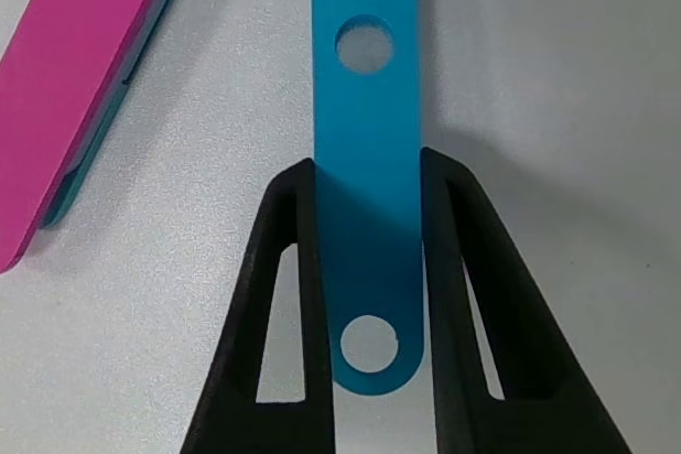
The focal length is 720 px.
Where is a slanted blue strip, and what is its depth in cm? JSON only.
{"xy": [347, 123], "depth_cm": 12.3}
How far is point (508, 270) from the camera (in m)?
0.104
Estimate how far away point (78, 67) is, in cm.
13.2
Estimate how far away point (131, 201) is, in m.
0.144
